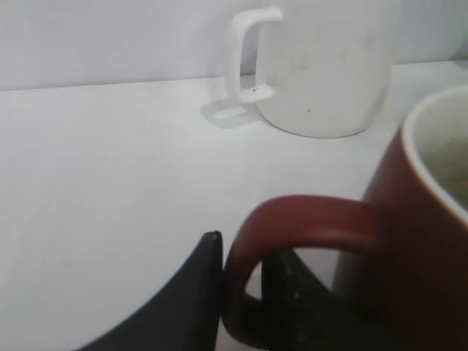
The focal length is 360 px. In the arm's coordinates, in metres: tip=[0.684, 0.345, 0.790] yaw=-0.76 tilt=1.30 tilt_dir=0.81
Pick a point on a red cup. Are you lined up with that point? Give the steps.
Red cup: pixel (417, 242)
Going straight down, the gripper lands at: (239, 309)
Error right in the picture ≈ 0.034 m
Error up in the picture ≈ -0.024 m, after correcting for the viewing angle (in raw pixels, the point is above the landing spot)
Picture right, in the arm's axes = (cos(yaw), sin(yaw)) = (cos(-0.76), sin(-0.76)) = (0.725, -0.689)
Picture up, in the arm's axes = (-sin(yaw), cos(yaw)) = (0.689, 0.725)
Move = error right × picture right + error up × picture up = 0.034 × (0.725, -0.689) + (-0.024) × (0.689, 0.725) = (0.008, -0.041) m
Goal = tip + move = (0.684, 0.345) + (0.008, -0.041) = (0.692, 0.304) m
Distance to move = √(0.008² + (-0.041)²) = 0.042 m
Lined up (within 0.02 m)? 0.042 ≥ 0.02, so no
